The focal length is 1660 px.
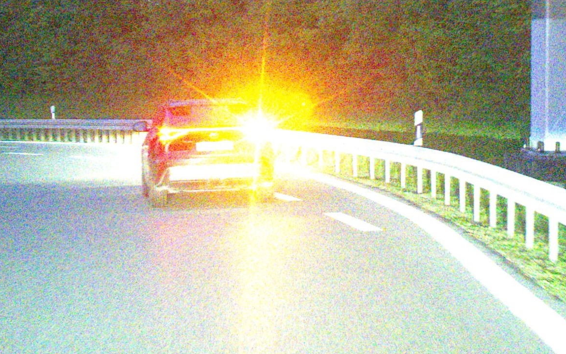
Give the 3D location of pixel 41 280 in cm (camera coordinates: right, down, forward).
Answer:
(-213, 91, 1469)

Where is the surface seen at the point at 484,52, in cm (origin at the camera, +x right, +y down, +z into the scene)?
(440, -271, 3631)

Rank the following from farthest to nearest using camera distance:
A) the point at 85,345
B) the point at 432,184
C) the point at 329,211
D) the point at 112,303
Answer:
the point at 432,184 → the point at 329,211 → the point at 112,303 → the point at 85,345

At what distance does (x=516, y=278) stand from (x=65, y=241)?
645 centimetres

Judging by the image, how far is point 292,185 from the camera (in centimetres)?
2891

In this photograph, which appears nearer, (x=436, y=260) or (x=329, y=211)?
(x=436, y=260)

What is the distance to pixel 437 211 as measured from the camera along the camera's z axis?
73.1ft

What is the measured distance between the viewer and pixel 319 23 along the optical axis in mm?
46239

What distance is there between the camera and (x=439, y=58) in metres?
38.5

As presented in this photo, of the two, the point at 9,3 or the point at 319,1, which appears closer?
the point at 319,1

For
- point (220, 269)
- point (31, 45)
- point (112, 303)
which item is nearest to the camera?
point (112, 303)

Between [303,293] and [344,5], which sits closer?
[303,293]

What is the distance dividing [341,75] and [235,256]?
29.8 metres

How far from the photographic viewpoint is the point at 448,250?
17.1m

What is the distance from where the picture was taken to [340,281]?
14.5m

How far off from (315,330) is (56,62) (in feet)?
179

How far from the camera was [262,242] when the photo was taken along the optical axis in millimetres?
18411

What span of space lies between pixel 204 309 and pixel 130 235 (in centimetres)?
725

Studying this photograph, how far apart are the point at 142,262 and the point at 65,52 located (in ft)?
157

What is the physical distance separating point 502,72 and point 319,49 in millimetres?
13644

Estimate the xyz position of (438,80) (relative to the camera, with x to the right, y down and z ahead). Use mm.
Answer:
(3677, -2275, 39303)

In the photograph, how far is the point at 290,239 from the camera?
18659 mm

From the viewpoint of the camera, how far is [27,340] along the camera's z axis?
36.1 ft
